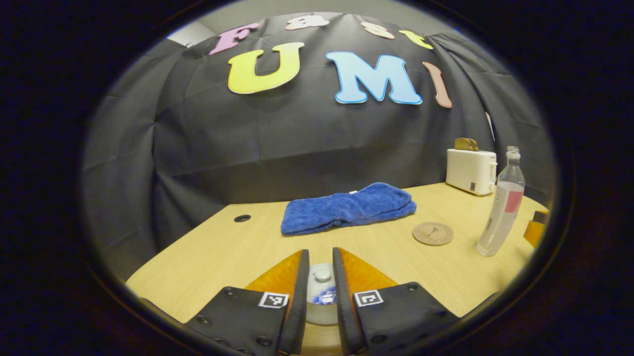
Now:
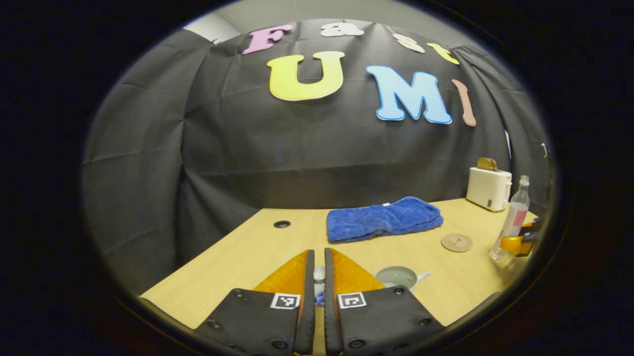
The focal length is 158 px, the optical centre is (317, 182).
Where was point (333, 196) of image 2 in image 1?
[296, 186]
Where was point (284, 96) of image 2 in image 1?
[240, 90]
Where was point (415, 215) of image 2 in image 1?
[382, 202]
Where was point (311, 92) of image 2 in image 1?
[267, 83]
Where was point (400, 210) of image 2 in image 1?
[365, 197]
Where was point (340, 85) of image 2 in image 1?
[296, 73]
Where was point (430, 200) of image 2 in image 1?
[404, 186]
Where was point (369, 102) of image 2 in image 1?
[328, 88]
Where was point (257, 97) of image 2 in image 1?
[216, 94]
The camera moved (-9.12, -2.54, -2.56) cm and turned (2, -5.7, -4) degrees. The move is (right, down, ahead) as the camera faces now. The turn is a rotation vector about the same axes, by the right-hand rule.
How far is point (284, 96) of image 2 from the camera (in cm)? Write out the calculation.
Match in image 1: (240, 90)
Lens distortion: too large to triangulate
Depth by eye ≈ 54.7 cm
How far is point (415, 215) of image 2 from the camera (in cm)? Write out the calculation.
Match in image 1: (382, 202)
Lens distortion: too large to triangulate
Depth by eye ≈ 40.8 cm
